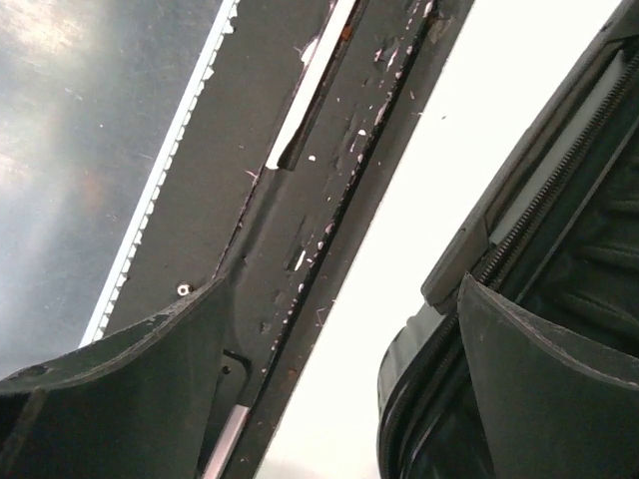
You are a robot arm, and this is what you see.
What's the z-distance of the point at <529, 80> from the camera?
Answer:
Approx. 28.9 cm
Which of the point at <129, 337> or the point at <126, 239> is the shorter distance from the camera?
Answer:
The point at <129, 337>
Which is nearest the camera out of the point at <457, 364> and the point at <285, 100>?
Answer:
The point at <457, 364>
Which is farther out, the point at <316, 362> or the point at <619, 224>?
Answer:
The point at <316, 362>
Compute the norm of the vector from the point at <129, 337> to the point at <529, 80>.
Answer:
Approx. 30.0 cm
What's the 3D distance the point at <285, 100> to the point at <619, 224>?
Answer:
Approx. 21.4 cm
